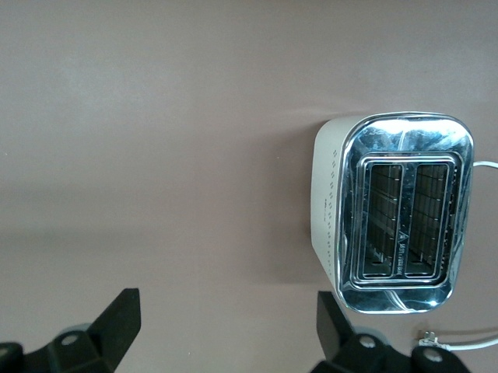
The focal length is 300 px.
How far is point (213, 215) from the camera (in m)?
0.531
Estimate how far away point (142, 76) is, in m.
0.482
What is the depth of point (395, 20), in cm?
46.8
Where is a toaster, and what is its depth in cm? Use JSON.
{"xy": [391, 175], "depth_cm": 35.9}
